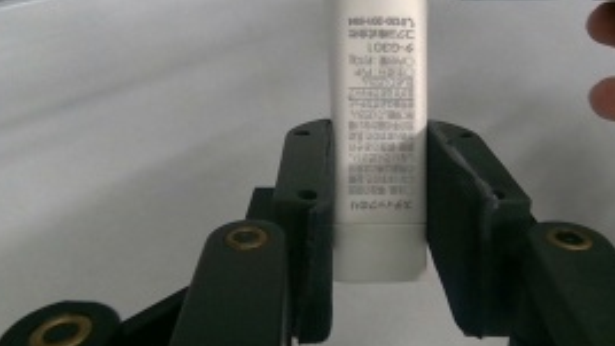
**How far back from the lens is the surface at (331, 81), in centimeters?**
10.2 centimeters

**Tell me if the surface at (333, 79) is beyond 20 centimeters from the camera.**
no

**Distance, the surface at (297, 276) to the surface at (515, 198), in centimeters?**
3.7 centimeters

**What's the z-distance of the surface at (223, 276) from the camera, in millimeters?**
65 millimeters

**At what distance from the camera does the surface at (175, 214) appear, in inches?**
5.8 inches

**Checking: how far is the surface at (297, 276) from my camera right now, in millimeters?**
80 millimeters

